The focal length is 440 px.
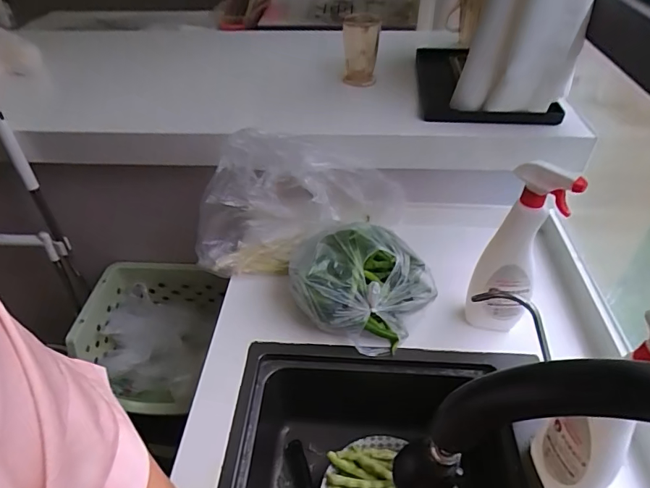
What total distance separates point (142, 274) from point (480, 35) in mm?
891

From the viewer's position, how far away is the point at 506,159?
0.788 meters

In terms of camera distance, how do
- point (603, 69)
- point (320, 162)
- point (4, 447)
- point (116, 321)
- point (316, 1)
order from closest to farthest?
point (4, 447), point (320, 162), point (603, 69), point (116, 321), point (316, 1)

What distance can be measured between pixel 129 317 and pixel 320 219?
58.4cm

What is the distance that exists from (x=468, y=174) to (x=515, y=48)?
222 mm

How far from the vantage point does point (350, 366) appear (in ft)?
2.332

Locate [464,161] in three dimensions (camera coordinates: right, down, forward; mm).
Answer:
(251, -150, 797)

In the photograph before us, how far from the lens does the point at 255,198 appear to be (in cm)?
76.1

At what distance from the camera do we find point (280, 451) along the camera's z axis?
2.530ft

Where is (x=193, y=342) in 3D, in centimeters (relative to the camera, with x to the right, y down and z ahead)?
(-32.1, 24.0, 107.9)

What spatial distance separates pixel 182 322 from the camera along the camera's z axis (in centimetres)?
108.3

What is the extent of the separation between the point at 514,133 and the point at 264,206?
45.2 centimetres

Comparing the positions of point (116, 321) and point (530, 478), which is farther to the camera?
point (116, 321)

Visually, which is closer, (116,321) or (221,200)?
(221,200)

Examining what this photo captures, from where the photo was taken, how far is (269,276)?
0.816 meters

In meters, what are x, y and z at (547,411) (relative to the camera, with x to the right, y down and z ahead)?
(0.113, 0.085, 0.225)

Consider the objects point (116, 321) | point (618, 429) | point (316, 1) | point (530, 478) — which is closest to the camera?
point (618, 429)

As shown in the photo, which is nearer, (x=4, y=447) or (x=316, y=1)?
(x=4, y=447)

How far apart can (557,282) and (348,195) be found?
0.584 meters

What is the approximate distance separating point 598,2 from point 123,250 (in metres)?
1.060

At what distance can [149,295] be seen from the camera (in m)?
1.082

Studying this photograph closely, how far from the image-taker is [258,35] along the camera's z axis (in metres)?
1.093

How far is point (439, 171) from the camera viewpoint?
818 millimetres
